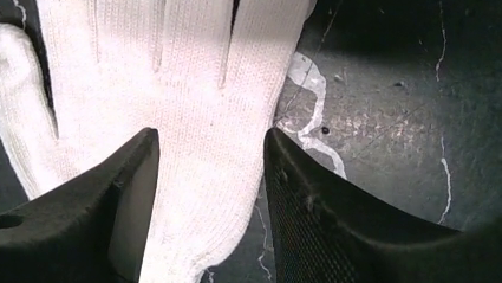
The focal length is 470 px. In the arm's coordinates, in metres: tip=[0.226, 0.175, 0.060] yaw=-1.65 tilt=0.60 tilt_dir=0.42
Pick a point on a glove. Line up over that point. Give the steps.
Glove: at (143, 47)
Going straight down, the gripper lands at: (246, 91)
Error right in the image ≈ -0.046 m
Error up in the image ≈ 0.013 m
Image right, in the arm's axes = (cos(yaw), sin(yaw)) = (cos(-1.65), sin(-1.65)) = (-0.079, -0.997)
Image up, in the arm's axes = (-sin(yaw), cos(yaw)) = (0.997, -0.079)
Move = error right × image right + error up × image up = -0.046 × (-0.079, -0.997) + 0.013 × (0.997, -0.079) = (0.017, 0.045) m
New position = tip + move = (0.226, 0.175) + (0.017, 0.045) = (0.243, 0.220) m
Distance to move = √(0.017² + 0.045²) = 0.048 m
Lined up before the move (within 0.02 m)? 0.048 ≥ 0.02, so no
